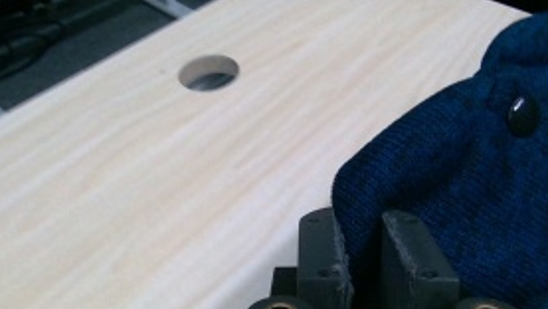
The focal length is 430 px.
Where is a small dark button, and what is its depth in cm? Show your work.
Location: (523, 117)
Edge pixels: (523, 98), (523, 137)
Size in the image = 137 − 98 = 39 px
Real size ≈ 1.0 cm
Distance from the camera = focal length × real size ÷ size in the image = 430 × 1.0 ÷ 39 = 11.0 cm
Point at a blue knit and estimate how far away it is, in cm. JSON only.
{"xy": [454, 208], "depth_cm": 10.1}
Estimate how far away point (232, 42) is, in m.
0.381
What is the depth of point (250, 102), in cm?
33.2
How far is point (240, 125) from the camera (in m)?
0.316
